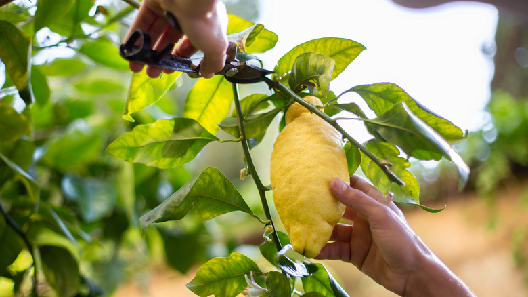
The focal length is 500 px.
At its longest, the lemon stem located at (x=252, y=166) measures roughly nineteen centimetres.
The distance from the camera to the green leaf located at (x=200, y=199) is fifty-four centimetres.
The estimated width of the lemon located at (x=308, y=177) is eight centimetres.
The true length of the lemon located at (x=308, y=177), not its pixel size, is sixteen centimetres.
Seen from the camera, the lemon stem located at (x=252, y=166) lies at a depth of fifty-six centimetres.
